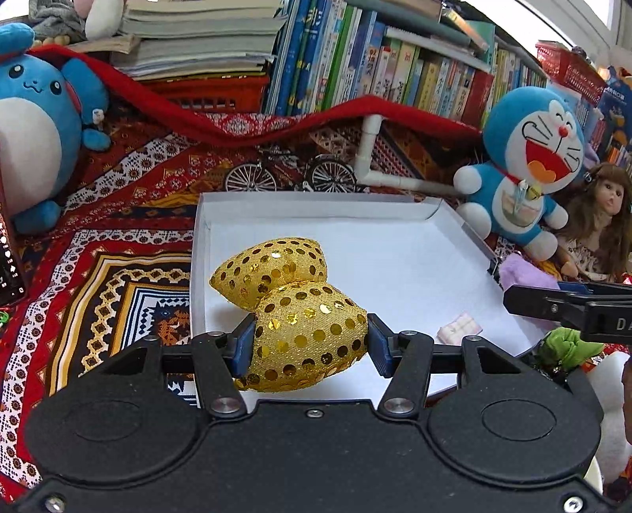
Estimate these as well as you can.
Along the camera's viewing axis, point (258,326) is 13 centimeters out.
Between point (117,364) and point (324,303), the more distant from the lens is point (324,303).
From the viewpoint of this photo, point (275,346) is 12 centimeters away.
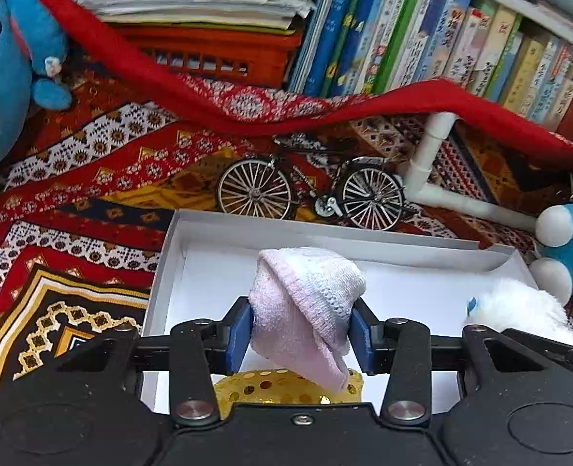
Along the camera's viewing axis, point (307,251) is 15 centimeters out.
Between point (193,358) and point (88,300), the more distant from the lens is point (88,300).
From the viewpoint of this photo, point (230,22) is 23 centimeters away.
